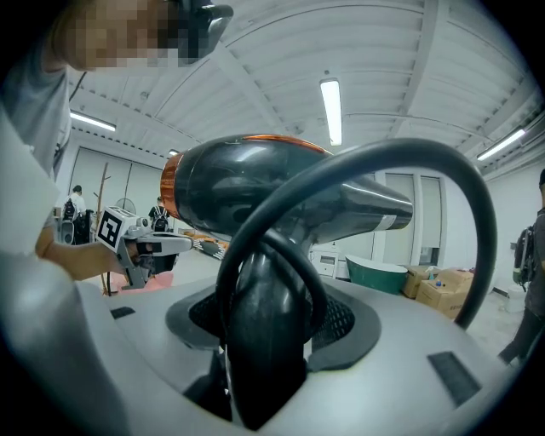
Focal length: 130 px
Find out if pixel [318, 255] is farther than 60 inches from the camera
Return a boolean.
true
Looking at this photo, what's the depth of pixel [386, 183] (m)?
2.35 metres
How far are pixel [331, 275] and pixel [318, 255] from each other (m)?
0.46 metres
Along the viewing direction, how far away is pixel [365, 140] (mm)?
1918 millimetres
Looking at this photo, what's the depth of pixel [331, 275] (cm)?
219 centimetres
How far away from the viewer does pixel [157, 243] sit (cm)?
21 centimetres
